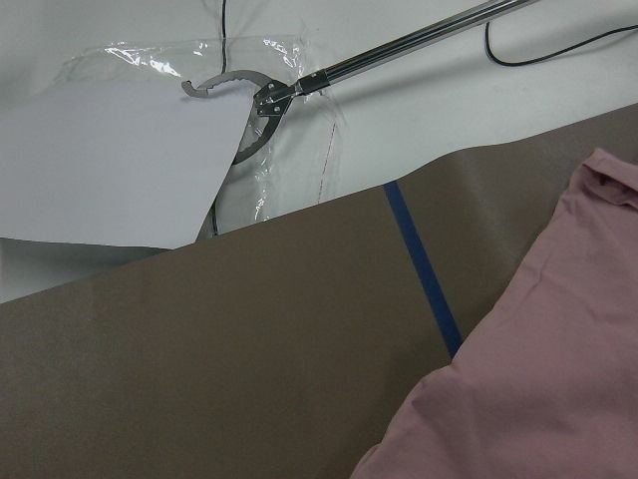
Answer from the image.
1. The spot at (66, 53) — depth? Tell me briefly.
That's 66.4 cm.
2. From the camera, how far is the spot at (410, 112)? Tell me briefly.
50.1 cm or so.
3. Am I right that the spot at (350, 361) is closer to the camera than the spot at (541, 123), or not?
yes
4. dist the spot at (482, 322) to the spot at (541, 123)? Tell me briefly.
Roughly 28.0 cm.
